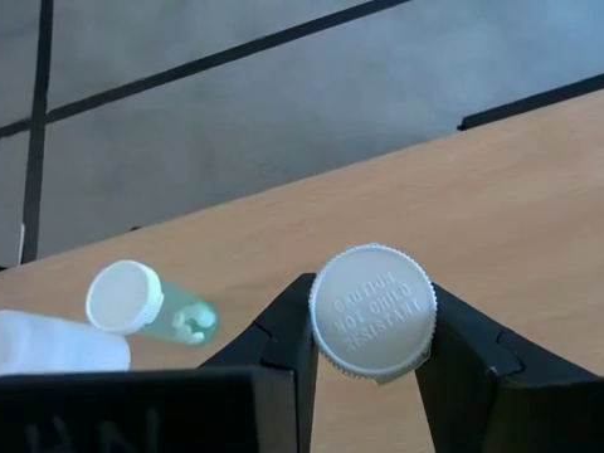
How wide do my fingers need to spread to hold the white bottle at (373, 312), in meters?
~0.026 meters
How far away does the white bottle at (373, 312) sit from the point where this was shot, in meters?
~0.084 meters
